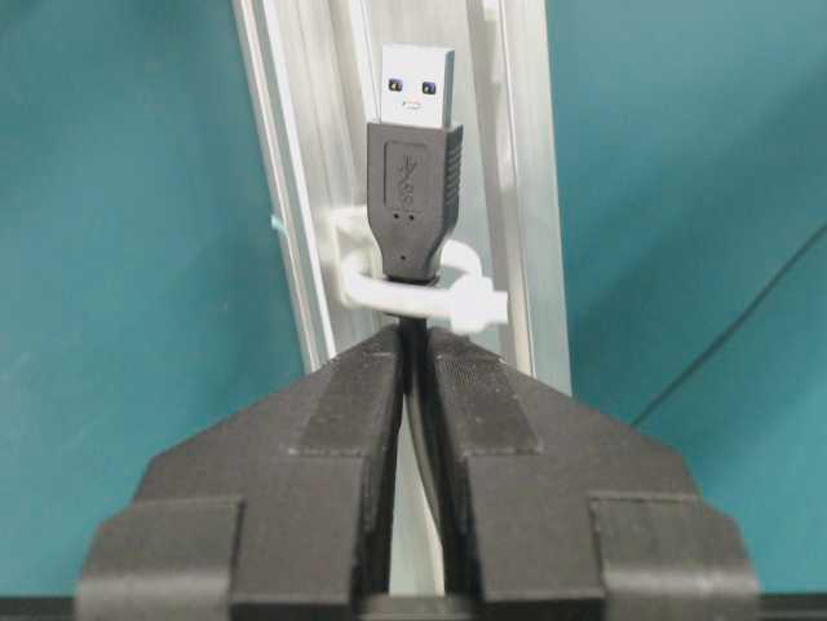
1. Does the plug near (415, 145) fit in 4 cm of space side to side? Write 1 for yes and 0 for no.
1
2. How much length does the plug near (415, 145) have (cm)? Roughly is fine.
4 cm.
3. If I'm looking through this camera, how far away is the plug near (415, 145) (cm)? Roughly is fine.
14 cm.
